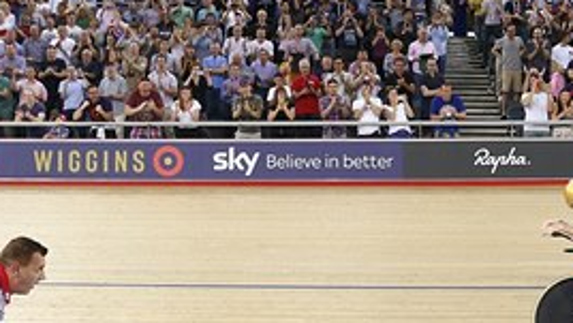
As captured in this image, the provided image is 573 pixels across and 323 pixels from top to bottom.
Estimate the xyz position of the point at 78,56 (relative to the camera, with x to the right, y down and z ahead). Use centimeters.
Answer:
(-313, -158, 1738)

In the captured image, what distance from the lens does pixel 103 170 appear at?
53.1ft

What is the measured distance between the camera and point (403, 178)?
51.6ft

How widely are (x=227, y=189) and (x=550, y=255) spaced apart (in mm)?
6194

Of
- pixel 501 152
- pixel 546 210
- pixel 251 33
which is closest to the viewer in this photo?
pixel 546 210

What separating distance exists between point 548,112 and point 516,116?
26.3 inches

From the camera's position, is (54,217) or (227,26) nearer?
(54,217)

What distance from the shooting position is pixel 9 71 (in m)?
17.1

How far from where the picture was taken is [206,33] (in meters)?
17.3

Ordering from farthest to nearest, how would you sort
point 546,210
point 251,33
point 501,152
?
point 251,33
point 501,152
point 546,210

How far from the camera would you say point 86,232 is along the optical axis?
40.2ft

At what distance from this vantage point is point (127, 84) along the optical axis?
55.3 feet

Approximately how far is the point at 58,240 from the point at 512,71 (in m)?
7.95

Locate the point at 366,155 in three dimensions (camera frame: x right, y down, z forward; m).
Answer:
(1.13, -0.09, 15.77)

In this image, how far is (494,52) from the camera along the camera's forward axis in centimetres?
1758

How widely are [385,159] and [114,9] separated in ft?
17.5

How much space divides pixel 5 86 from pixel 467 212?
723 cm

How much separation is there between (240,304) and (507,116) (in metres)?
8.87

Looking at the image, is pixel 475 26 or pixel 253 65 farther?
pixel 475 26

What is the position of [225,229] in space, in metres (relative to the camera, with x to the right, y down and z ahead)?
(-0.65, 0.74, 12.33)

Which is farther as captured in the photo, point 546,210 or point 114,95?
point 114,95

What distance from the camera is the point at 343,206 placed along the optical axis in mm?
13916

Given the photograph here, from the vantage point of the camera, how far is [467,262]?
1027cm
